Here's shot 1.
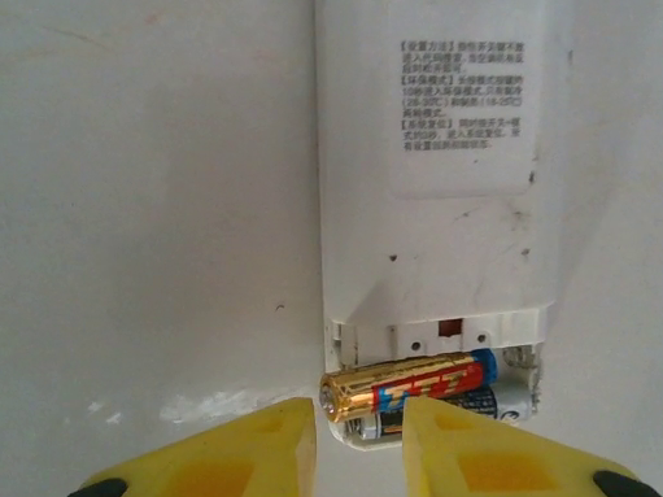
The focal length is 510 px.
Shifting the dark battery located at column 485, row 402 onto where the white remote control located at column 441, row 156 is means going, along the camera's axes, 1.4 cm left, 5.5 cm up and 1.8 cm back.
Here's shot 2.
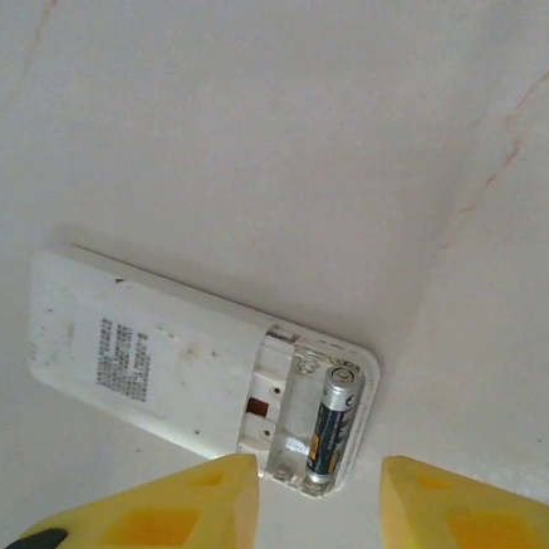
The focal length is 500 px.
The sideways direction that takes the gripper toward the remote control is left.
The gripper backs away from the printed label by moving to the right.
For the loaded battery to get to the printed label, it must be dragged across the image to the left.
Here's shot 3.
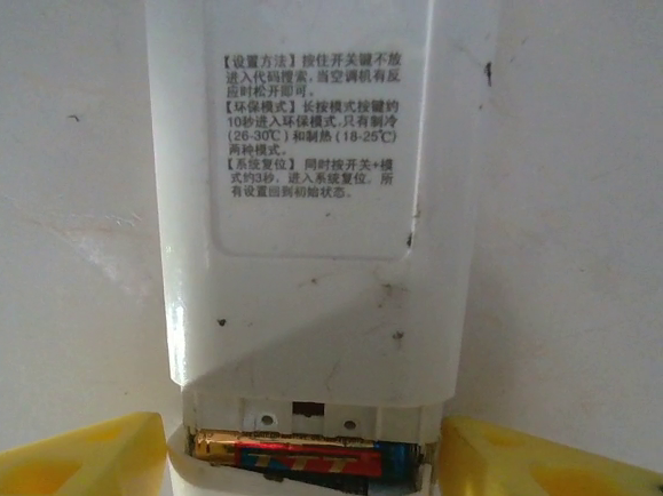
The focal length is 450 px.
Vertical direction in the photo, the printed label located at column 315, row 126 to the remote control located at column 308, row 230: down.
